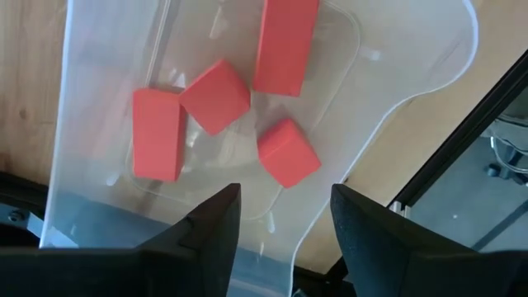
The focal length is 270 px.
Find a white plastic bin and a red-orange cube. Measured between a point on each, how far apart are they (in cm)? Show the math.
White plastic bin: at (394, 46), depth ~ 17.6 cm
Red-orange cube: at (158, 112), depth ~ 16.4 cm
Offset in the image plane ~ 15.8 cm
Depth offset = 17.6 - 16.4 = 1.2 cm
Total distance = sqrt(offset in the image plane**2 + depth offset**2) = sqrt(15.8**2 + 1.2**2) = 15.8 cm
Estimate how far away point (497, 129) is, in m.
0.212
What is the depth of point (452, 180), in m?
0.233
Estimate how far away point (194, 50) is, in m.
0.168
